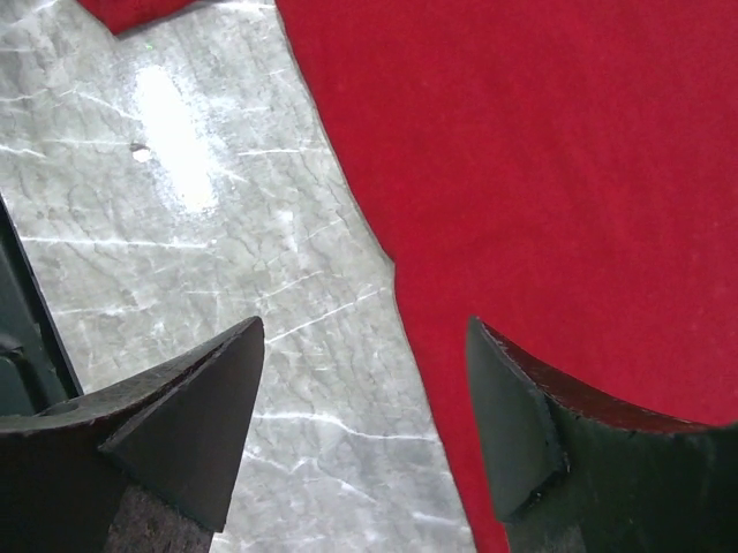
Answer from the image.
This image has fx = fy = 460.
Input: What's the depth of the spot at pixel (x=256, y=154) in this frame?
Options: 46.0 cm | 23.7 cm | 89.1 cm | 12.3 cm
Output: 23.7 cm
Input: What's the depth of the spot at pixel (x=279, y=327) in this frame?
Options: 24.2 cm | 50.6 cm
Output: 24.2 cm
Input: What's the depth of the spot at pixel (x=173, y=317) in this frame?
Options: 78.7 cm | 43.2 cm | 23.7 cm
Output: 23.7 cm
